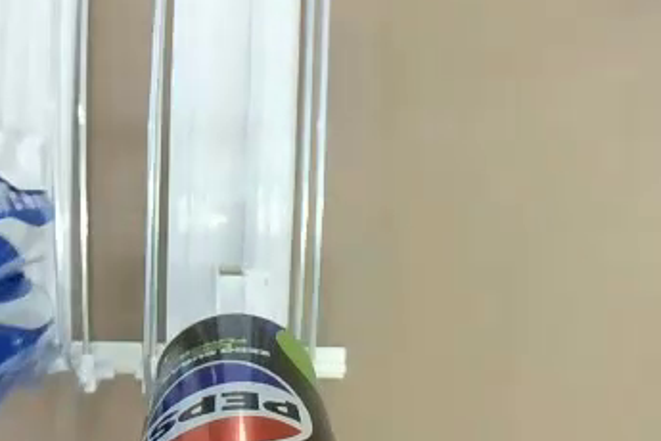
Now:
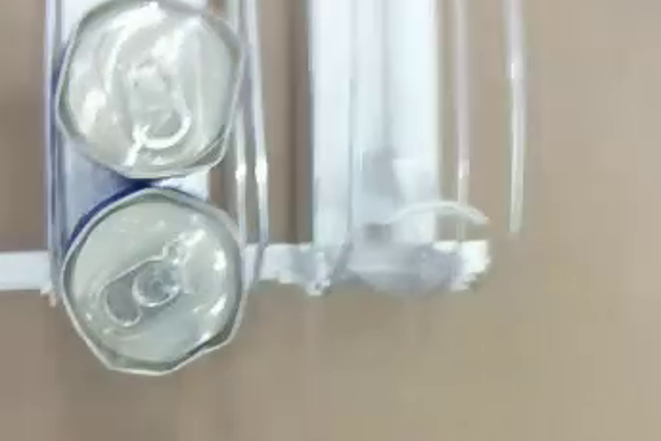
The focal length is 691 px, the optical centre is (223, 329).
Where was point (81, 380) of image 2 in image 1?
out of view
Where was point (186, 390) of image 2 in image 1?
out of view
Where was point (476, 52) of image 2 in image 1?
[334, 164]
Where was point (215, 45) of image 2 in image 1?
out of view
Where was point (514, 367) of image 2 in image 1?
out of view
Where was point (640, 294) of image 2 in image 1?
[527, 401]
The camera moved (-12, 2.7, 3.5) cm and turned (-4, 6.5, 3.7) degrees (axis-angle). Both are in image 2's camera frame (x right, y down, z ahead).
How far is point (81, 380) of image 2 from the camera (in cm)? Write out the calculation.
In image 1: out of view, so can't triangulate
Estimated depth ~ 33.5 cm
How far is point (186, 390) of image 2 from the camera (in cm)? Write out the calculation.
In image 1: out of view, so can't triangulate
Estimated depth ~ 34.6 cm
